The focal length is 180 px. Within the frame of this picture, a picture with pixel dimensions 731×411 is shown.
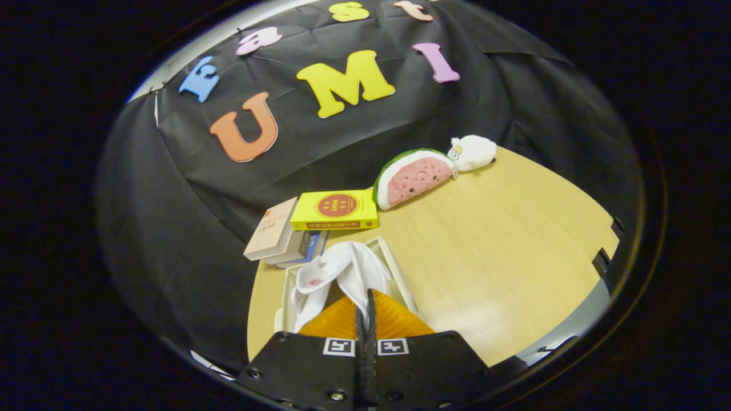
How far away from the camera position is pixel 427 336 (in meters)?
0.07

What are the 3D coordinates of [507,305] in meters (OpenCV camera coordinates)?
(0.252, 0.204, 0.215)

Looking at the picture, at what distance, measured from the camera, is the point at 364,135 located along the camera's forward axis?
735 mm

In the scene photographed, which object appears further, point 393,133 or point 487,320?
point 393,133

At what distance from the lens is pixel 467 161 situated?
560 millimetres

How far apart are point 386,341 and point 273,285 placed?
0.56m

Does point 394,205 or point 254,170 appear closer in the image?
point 394,205

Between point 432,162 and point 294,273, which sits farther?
point 432,162

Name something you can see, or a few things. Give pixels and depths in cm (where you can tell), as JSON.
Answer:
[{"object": "white plush", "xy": [473, 152], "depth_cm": 54.1}, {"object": "open storage box", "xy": [394, 270]}, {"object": "yellow book", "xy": [336, 210], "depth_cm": 56.7}, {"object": "watermelon plush", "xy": [414, 178], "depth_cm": 55.1}]

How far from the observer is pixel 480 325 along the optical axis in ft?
0.69

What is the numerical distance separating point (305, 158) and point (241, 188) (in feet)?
1.20

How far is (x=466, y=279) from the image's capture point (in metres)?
0.31

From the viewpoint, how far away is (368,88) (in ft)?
2.04

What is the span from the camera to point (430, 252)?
412 mm

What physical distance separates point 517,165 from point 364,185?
71.2cm

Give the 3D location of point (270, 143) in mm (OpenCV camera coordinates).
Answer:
(-438, -325, 667)

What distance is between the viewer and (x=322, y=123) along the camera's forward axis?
0.68 meters

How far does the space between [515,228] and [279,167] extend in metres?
0.90
